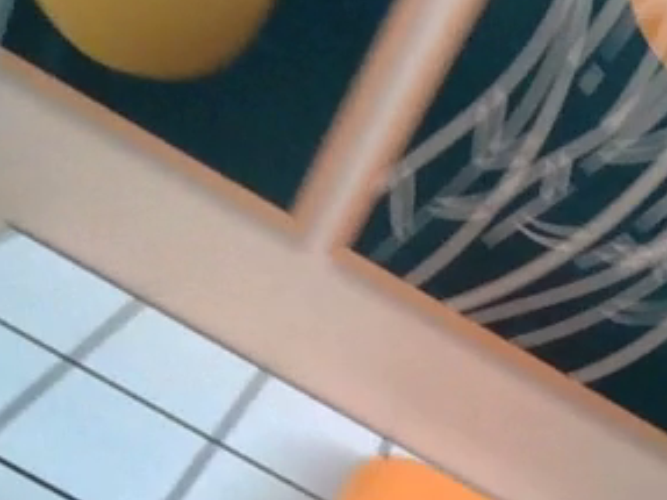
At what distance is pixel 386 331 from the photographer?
0.62 m

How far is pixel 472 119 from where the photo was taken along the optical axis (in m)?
0.56

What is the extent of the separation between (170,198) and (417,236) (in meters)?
0.17

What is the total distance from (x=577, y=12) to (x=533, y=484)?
31.8cm

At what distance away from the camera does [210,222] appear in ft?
2.07

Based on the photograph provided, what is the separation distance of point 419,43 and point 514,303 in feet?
0.57

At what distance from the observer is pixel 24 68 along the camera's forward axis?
628 millimetres

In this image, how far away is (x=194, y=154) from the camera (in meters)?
0.62

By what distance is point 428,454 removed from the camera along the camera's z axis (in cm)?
64.5

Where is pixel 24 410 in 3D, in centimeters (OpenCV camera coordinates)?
(-16.8, 8.9, 51.7)

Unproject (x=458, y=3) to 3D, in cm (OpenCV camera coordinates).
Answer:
(7.4, -14.1, 54.5)

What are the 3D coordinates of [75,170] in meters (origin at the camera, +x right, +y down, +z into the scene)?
(-0.169, -0.050, 0.643)

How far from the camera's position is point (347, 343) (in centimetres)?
63.4

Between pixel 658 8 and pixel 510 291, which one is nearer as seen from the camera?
pixel 658 8

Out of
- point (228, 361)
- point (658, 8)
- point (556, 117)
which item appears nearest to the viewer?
point (658, 8)

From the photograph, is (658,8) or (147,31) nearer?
(658,8)

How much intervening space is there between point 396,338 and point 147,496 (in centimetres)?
20.3

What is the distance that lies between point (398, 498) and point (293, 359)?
0.16 metres

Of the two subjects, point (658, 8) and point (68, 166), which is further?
point (68, 166)

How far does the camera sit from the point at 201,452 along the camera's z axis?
55.0 cm

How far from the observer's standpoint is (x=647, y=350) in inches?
22.83

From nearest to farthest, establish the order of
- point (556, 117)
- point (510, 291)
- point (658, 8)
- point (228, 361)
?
point (658, 8) → point (556, 117) → point (510, 291) → point (228, 361)

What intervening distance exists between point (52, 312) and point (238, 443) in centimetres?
14.6
